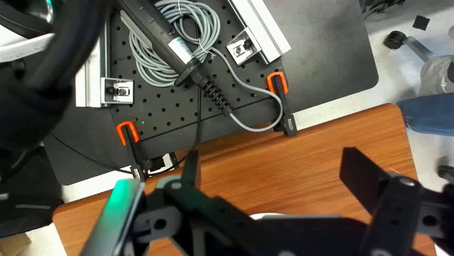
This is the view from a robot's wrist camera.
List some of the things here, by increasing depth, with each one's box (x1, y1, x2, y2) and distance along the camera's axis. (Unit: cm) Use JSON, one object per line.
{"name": "black handheld tool", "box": [117, 0, 233, 116], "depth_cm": 37.1}
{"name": "orange black clamp", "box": [266, 72, 297, 136], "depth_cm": 41.6}
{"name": "metal angle bracket", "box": [226, 27, 261, 65], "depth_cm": 42.0}
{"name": "coiled gray cable", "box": [129, 0, 283, 132], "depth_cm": 42.9}
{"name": "black perforated board", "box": [44, 0, 378, 185], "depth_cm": 43.1}
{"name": "orange black clamp", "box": [116, 121, 150, 181], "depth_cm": 44.3}
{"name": "black perforated board", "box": [110, 0, 283, 139], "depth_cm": 44.7}
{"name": "office chair", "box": [384, 26, 454, 96], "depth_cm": 96.6}

